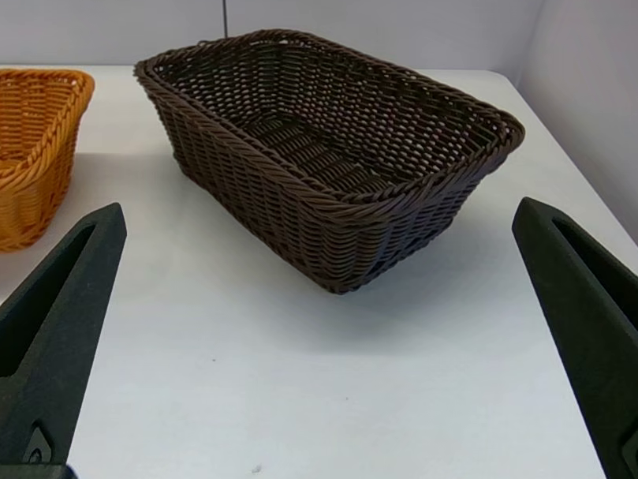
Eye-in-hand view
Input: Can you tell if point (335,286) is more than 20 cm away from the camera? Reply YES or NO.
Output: YES
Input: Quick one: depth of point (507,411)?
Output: 37.0 cm
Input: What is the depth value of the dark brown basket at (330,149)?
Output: 61.3 cm
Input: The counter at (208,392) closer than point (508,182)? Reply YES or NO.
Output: YES
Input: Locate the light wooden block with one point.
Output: This photo doesn't show any light wooden block.
